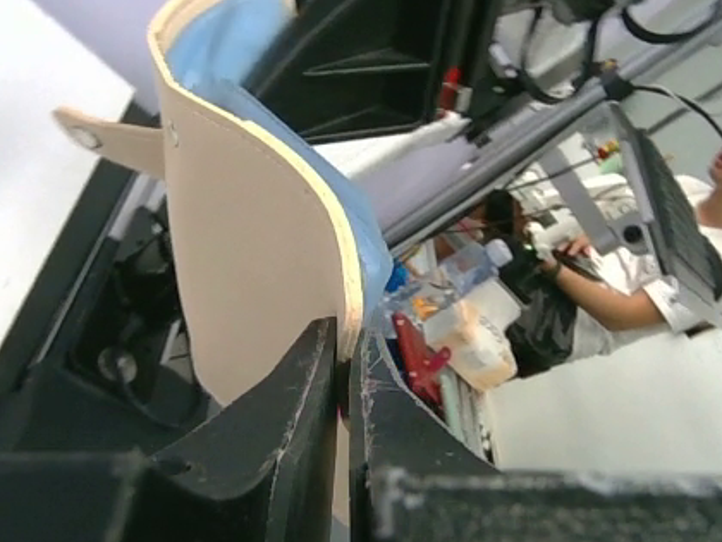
The range from the camera to the spot at pixel (709,441) is 2.26 meters.
Depth-wise, of the spot at pixel (83,300) and the spot at pixel (556,415), the nearer is the spot at pixel (83,300).
The z-distance from the camera to the spot at pixel (630,396) is 2.55 meters.
